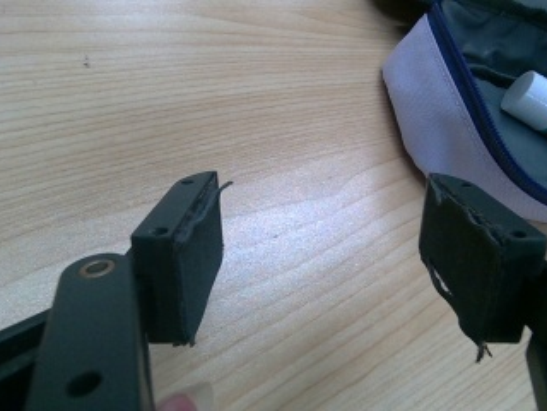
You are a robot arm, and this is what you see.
Between the spot at pixel (108, 127) and the pouch at (441, 112), the distance is 14 cm.
Between the spot at pixel (472, 394) and the spot at pixel (48, 194), the distance is 17 cm.
Between the spot at pixel (103, 47) and the spot at pixel (364, 31), the distance is 15 cm.
Between the spot at pixel (448, 117) and the spot at pixel (221, 204), the distance is 10 cm.
The pouch at (441, 112) is at a depth of 16 cm.
The z-distance from the camera to the spot at pixel (48, 194) is 13 cm.
